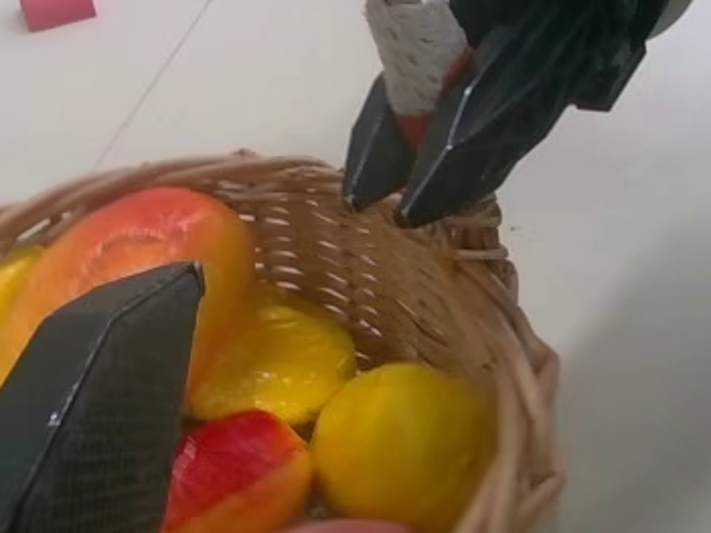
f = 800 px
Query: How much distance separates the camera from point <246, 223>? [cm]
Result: roughly 26.5 cm
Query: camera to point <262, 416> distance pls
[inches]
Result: roughly 9.6 in
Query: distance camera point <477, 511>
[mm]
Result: roughly 155 mm
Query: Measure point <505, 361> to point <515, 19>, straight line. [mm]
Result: roughly 82 mm
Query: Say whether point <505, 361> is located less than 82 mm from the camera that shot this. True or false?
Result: false
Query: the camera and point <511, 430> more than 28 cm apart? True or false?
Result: false
